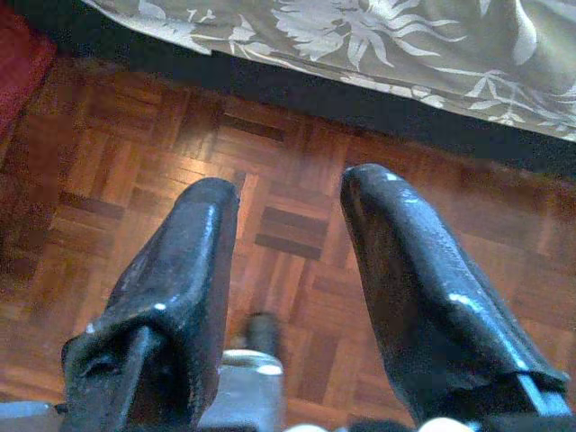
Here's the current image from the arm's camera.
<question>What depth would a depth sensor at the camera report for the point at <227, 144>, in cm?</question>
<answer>About 72.2 centimeters.</answer>
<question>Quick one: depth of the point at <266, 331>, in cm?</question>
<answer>About 65.5 centimeters.</answer>
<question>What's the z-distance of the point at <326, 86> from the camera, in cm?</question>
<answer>About 55.5 centimeters.</answer>
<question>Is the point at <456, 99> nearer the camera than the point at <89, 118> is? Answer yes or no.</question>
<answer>Yes.</answer>
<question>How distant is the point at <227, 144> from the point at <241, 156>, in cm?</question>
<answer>About 3.8 centimeters.</answer>
